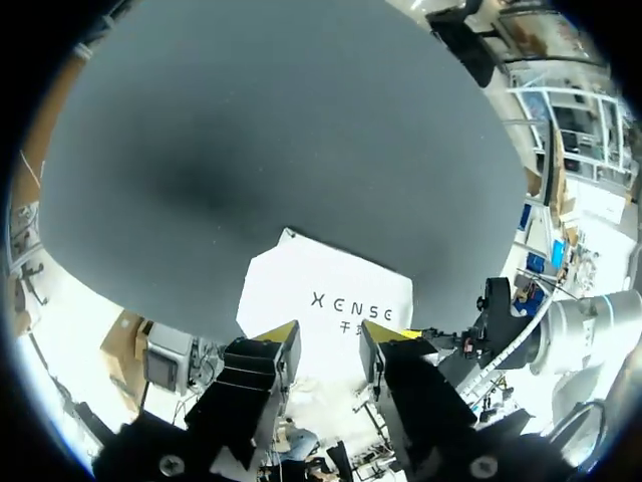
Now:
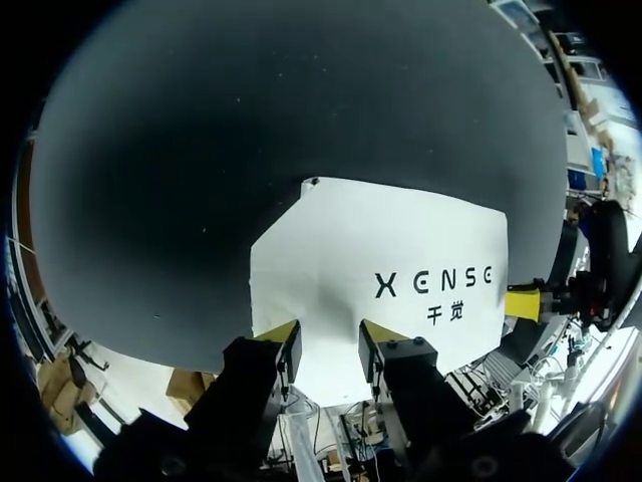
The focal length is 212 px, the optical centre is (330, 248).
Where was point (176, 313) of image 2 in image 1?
[171, 278]
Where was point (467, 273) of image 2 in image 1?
[371, 309]
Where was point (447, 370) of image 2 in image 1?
[344, 367]
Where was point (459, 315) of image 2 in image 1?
[357, 332]
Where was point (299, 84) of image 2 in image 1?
[305, 162]
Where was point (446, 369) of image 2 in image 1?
[343, 366]
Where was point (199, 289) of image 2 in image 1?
[197, 267]
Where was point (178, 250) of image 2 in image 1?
[193, 237]
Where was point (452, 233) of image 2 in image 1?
[364, 281]
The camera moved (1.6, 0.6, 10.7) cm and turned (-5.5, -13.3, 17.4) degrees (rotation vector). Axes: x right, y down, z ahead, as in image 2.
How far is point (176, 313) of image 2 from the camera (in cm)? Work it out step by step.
In image 1: (171, 278)
Lens distortion: too large to triangulate
Depth ≈ 16.0 cm
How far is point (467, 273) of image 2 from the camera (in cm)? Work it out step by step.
In image 1: (371, 309)
Lens distortion: too large to triangulate
Depth ≈ 15.0 cm
